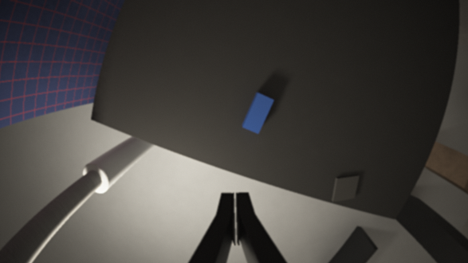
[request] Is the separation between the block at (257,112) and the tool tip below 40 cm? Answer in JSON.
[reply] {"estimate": true}
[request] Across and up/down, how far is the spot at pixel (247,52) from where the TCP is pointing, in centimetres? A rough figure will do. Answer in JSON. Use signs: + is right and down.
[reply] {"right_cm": 3, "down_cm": -14}
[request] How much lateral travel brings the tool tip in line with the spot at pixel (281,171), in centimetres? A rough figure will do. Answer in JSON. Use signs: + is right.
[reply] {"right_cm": 11}
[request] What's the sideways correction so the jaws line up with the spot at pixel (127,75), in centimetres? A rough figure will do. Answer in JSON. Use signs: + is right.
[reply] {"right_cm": -24}
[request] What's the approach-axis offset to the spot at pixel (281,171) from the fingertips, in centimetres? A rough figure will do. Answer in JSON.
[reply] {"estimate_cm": 31}
